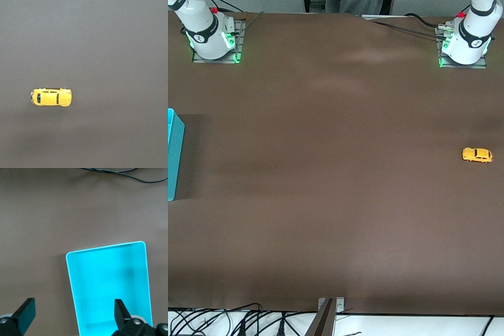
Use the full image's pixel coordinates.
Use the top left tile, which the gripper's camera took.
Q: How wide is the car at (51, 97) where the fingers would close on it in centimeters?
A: 4.7 cm
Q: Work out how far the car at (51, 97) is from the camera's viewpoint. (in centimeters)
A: 59.3 cm
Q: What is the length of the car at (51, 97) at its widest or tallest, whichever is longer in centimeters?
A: 10.7 cm
